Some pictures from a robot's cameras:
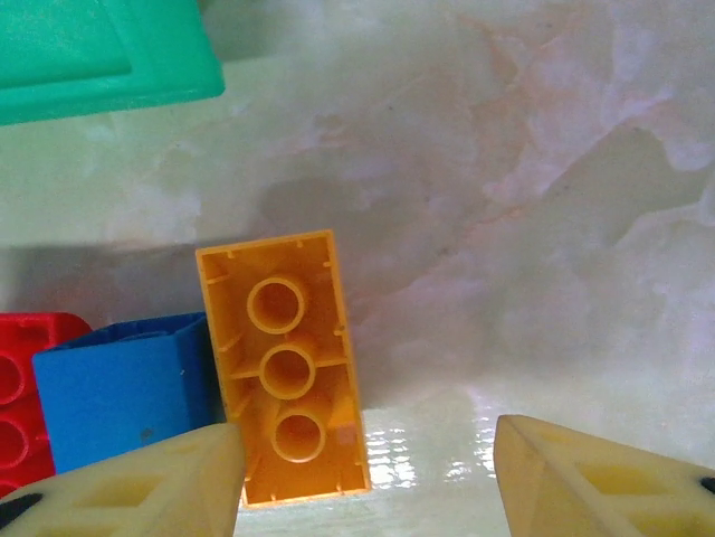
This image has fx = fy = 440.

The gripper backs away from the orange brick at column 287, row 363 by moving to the right.
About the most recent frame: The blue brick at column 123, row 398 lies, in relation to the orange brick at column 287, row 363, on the left side of it in the image.
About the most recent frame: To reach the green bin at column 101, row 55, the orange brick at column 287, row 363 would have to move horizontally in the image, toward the left.
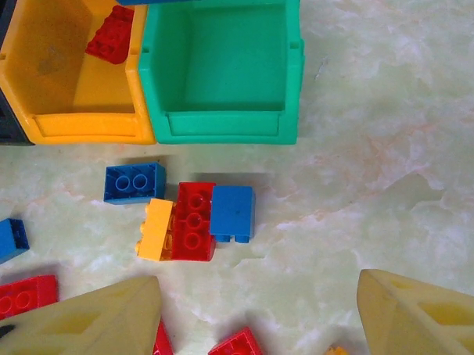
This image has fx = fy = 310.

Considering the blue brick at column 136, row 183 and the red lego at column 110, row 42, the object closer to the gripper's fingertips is the blue brick.
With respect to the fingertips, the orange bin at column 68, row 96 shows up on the left side of the frame.
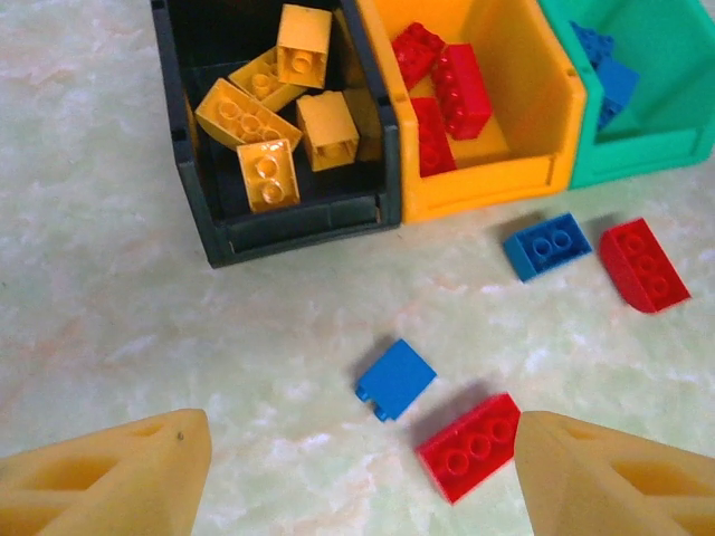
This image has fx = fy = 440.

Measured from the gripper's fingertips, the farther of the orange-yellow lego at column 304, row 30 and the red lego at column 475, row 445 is the orange-yellow lego.
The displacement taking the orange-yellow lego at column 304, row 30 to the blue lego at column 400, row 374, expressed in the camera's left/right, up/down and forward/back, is 6.0 cm to the right, 21.8 cm down and 2.0 cm back.
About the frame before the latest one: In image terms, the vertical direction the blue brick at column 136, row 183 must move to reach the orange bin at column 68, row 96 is up.
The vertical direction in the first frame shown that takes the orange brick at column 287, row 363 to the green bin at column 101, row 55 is up.
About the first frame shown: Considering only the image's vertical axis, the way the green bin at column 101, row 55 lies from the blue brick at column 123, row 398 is up.
